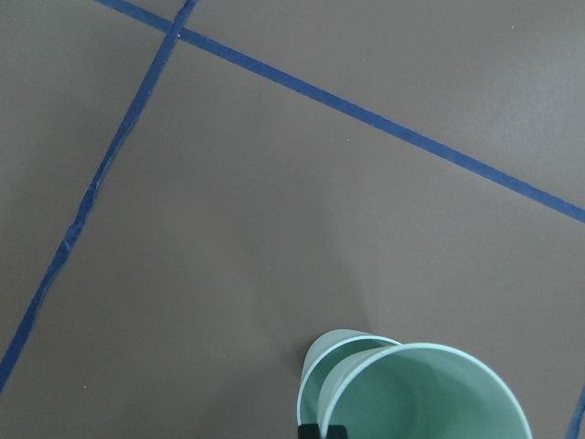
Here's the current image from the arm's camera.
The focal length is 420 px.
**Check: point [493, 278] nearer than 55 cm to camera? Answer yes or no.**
yes

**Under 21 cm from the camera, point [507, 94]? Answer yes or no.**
no

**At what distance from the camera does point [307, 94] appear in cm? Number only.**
32.4

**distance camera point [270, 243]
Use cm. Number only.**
31.5

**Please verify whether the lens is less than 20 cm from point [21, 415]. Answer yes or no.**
no

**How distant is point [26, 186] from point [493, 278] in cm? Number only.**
35.4

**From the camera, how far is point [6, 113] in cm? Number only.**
31.3

